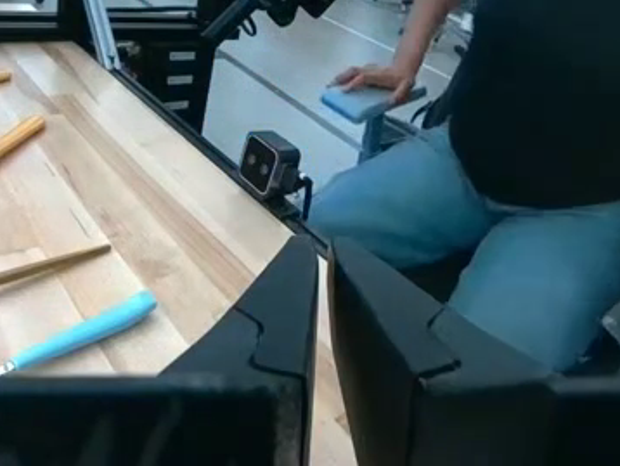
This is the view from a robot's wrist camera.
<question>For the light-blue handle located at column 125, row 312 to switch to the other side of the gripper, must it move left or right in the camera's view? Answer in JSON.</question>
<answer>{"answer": "right"}</answer>
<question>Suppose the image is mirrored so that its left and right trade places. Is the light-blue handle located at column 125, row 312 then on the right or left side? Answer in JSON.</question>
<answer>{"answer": "right"}</answer>
